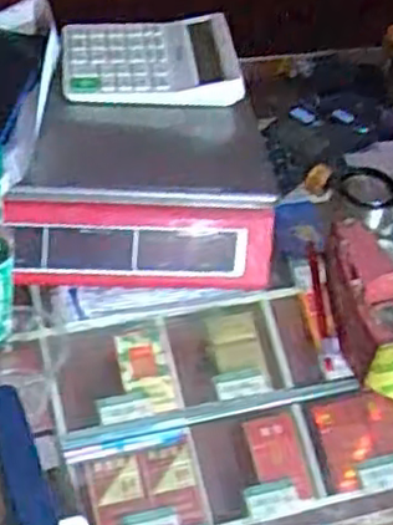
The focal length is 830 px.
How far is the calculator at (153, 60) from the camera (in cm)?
80.2
